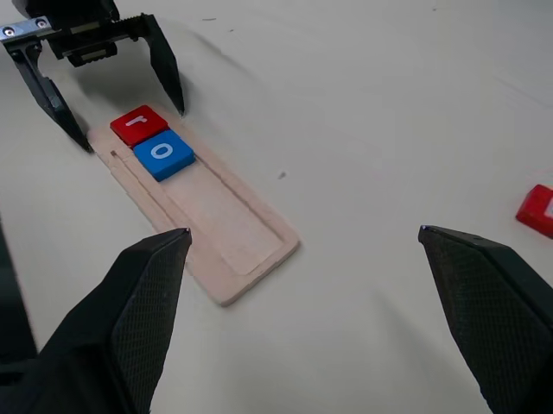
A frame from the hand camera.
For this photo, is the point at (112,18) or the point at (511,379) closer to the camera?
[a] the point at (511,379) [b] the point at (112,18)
[a]
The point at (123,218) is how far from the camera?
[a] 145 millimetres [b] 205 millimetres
[b]
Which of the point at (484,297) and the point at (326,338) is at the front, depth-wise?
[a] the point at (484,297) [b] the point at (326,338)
[a]
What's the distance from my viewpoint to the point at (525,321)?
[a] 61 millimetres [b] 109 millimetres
[a]
